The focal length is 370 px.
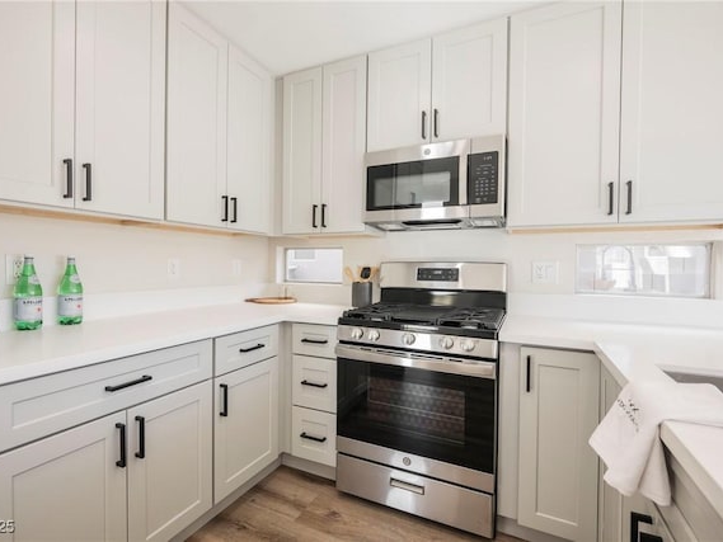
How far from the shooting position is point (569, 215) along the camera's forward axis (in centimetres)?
174

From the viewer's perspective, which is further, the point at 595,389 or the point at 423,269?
the point at 423,269

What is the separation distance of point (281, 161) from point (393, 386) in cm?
161

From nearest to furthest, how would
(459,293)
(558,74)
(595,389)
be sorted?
(595,389)
(558,74)
(459,293)

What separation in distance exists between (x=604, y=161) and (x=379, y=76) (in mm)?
1246

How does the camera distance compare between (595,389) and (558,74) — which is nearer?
(595,389)

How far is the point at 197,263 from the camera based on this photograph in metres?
2.25

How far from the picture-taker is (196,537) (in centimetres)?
159

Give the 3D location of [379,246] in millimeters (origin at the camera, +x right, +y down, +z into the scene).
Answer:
(113, -158, 2419)

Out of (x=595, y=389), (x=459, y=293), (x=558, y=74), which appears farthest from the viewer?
(x=459, y=293)

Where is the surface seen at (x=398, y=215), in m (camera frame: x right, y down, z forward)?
(0.20, -0.31, 2.02)

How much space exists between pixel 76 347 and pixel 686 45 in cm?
256

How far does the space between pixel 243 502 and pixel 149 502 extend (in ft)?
2.08

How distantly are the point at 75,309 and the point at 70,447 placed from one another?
687 millimetres

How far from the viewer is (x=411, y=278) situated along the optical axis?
7.39 feet

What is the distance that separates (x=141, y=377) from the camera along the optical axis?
1.29 m

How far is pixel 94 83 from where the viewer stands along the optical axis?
140 cm

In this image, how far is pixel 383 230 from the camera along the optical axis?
7.80ft

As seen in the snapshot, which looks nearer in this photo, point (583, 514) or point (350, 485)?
point (583, 514)

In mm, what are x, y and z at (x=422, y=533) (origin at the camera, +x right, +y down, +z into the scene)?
(274, 1192, 1675)

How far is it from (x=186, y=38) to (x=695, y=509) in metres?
2.36

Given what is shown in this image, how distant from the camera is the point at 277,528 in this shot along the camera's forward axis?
1669mm

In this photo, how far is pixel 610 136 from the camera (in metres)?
1.66
